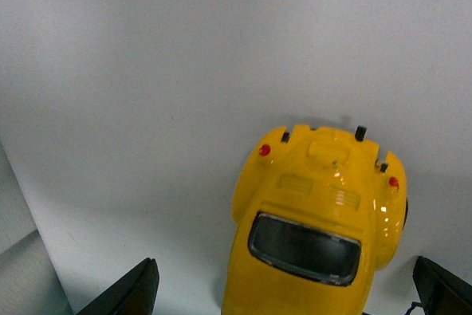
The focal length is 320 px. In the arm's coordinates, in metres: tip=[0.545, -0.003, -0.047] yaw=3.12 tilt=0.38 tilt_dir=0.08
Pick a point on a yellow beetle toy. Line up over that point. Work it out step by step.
Yellow beetle toy: pixel (313, 261)
Going straight down, the gripper lands at: (280, 260)
Error right in the picture ≈ 0.013 m
Error up in the picture ≈ 0.018 m
Picture right, in the arm's axes = (cos(yaw), sin(yaw)) = (cos(3.12), sin(3.12)) = (-1.000, 0.022)
Picture up, in the arm's axes = (-sin(yaw), cos(yaw)) = (-0.022, -1.000)
Move = error right × picture right + error up × picture up = 0.013 × (-1.000, 0.022) + 0.018 × (-0.022, -1.000) = (-0.013, -0.018) m
New position = tip + move = (0.545, -0.003) + (-0.013, -0.018) = (0.532, -0.021) m
Length of the move = √((-0.013)² + (-0.018)²) = 0.022 m
Lined up before moving (within 0.02 m)? 0.022 ≥ 0.02, so no
